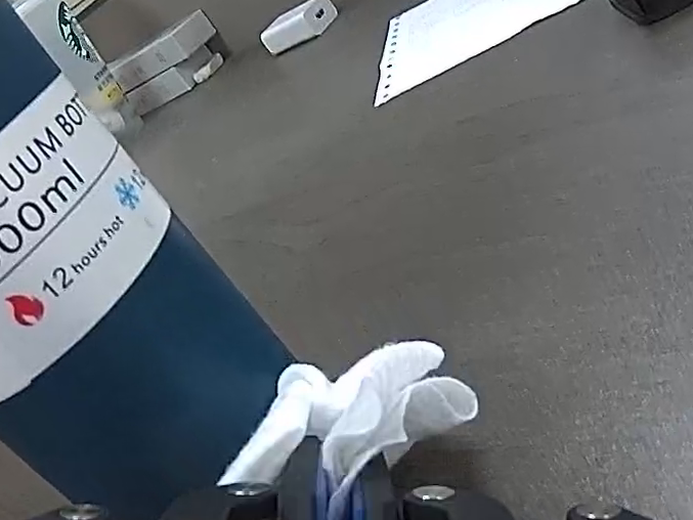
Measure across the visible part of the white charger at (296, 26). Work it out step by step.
Physical size: about 6.3 cm
Edges: (263, 45), (335, 6)
Apparent size = sqrt((335 - 263)^2 + (45 - 6)^2) = 82 px
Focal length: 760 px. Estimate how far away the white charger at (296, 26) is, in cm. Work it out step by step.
Depth = focal length * physical size / apparent size = 760 * 6.3 / 82 = 58.4 cm
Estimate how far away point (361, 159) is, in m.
0.328
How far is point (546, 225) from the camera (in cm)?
21.3
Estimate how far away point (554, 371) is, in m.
0.170
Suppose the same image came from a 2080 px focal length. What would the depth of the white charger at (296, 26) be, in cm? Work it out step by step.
Depth = focal length * physical size / apparent size = 2080 * 6.3 / 82 = 159.8 cm
